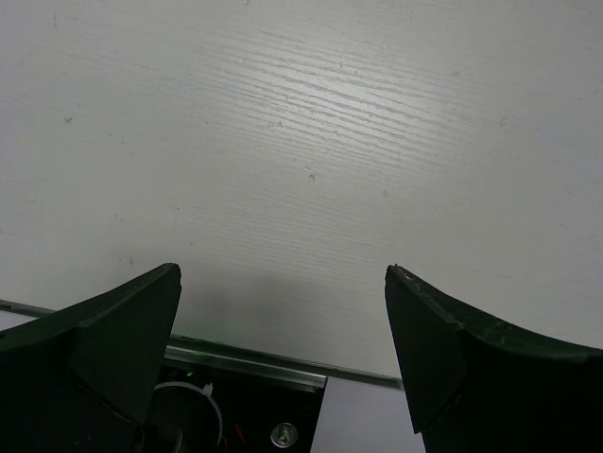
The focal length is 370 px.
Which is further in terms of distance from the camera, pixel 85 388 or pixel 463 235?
pixel 463 235

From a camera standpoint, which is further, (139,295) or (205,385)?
(205,385)

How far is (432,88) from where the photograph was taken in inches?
10.25

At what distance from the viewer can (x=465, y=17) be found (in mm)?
257

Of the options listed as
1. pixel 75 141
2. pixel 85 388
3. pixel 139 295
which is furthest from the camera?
pixel 75 141

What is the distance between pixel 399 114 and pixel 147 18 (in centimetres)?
18.2

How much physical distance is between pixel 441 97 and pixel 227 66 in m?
0.150

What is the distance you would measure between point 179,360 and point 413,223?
0.197 meters

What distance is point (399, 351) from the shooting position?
0.422 feet

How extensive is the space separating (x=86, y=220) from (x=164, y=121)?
89 millimetres

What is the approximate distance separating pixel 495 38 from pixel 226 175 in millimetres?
210

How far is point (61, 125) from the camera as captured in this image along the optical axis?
24.9cm

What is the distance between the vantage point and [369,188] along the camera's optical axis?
0.869 feet

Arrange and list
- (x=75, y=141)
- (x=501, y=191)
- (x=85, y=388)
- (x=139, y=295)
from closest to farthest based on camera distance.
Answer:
(x=85, y=388), (x=139, y=295), (x=75, y=141), (x=501, y=191)

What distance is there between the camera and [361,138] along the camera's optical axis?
261mm

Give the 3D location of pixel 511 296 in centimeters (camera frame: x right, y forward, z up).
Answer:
(15.8, 28.0, -5.3)

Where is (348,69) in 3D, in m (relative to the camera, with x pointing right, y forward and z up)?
(0.032, 0.256, 0.108)

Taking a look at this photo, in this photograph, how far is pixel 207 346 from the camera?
27.0 cm

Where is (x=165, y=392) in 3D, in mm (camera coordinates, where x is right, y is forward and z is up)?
(-90, 241, -109)

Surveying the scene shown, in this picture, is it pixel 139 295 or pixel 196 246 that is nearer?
pixel 139 295

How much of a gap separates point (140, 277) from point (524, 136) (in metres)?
0.271

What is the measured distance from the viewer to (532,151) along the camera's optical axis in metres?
0.269

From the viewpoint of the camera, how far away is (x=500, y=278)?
10.93 inches
